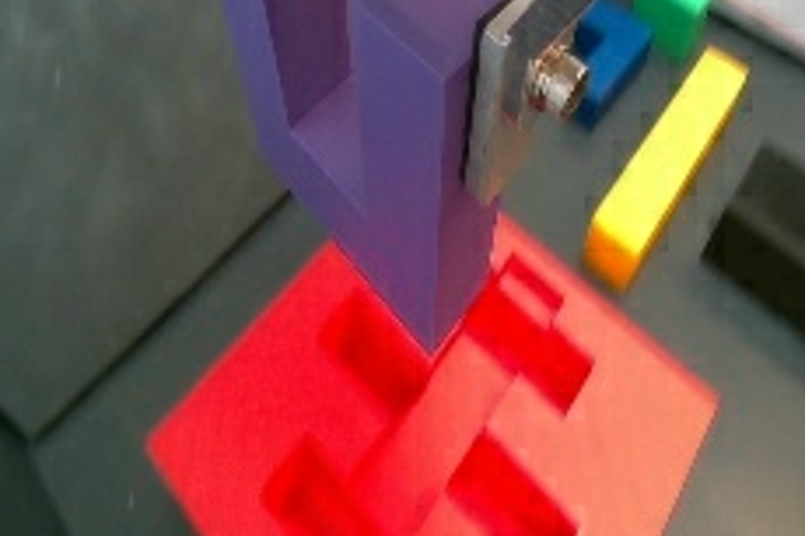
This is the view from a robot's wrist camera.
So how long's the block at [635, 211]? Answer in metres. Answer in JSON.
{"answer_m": 0.203}
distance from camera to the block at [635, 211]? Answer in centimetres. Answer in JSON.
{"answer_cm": 39.8}
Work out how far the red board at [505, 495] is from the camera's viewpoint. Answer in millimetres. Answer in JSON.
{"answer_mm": 330}
